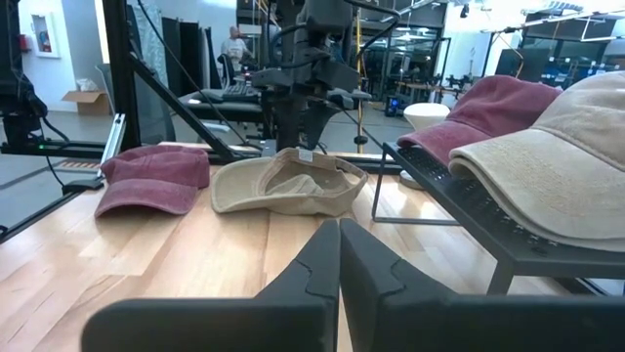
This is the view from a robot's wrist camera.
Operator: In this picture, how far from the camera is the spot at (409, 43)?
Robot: About 454.3 centimetres
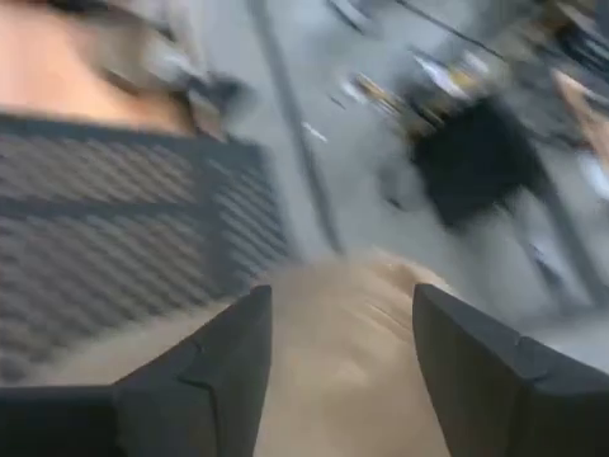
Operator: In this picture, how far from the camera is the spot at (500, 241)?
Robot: About 252.1 centimetres
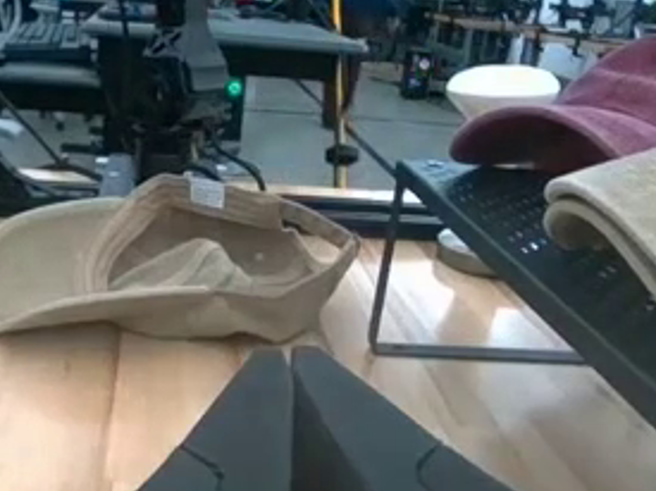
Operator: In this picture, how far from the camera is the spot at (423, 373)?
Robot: About 53.9 centimetres
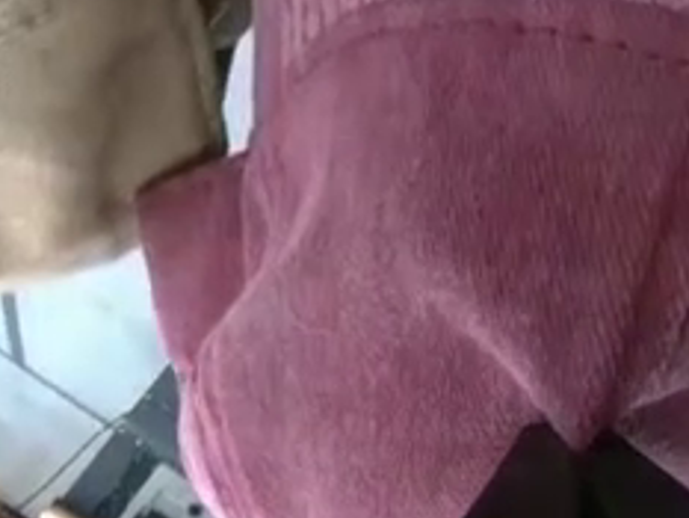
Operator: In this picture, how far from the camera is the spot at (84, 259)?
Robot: About 18.8 centimetres
